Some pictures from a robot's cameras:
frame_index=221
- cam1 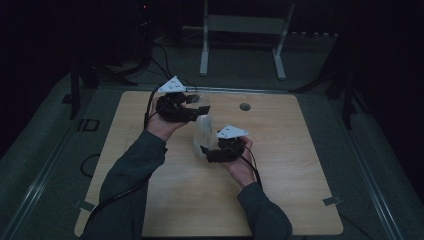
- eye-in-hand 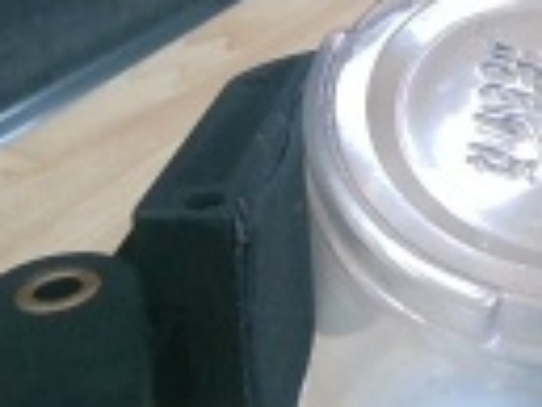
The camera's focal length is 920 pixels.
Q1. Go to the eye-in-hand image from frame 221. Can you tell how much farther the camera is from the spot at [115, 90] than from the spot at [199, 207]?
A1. The spot at [115, 90] sits 16.6 in further back.

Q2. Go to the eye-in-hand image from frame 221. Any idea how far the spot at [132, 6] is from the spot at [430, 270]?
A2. Approximately 60.3 in.

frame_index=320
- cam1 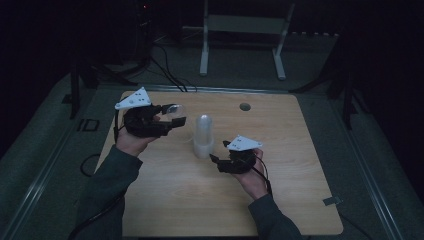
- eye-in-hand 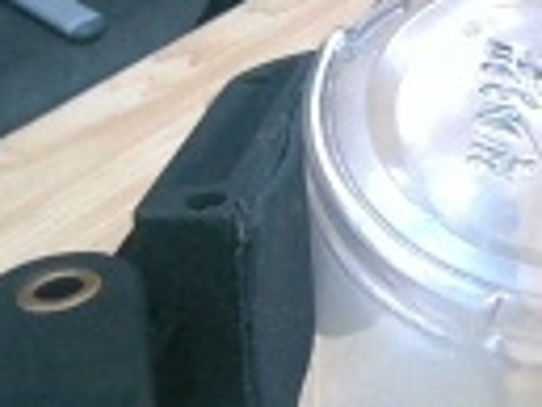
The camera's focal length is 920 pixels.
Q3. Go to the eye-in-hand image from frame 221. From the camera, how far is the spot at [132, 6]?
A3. Depth: 61.1 in.

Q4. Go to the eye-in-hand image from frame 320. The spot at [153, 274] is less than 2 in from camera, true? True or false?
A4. False.

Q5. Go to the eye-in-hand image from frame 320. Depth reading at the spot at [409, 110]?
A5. Approximately 3.4 in.

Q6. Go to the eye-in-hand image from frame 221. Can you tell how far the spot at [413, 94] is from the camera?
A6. 3.5 in, roughly.

